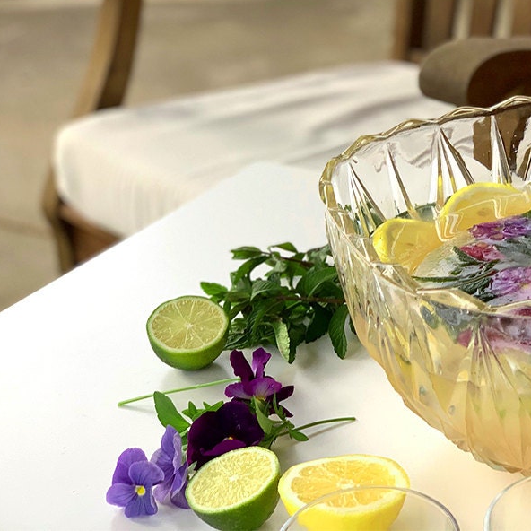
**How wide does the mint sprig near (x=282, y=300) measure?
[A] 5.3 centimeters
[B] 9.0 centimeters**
B

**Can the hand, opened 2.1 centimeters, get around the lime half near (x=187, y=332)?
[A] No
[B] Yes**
A

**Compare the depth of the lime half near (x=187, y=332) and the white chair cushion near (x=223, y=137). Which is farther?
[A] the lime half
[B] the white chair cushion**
B

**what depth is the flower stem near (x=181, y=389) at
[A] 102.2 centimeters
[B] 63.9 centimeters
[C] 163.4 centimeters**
A

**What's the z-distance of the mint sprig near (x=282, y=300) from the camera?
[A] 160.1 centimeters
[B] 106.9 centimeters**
B

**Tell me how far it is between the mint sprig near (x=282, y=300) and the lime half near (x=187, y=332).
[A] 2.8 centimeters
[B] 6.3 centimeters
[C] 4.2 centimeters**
B

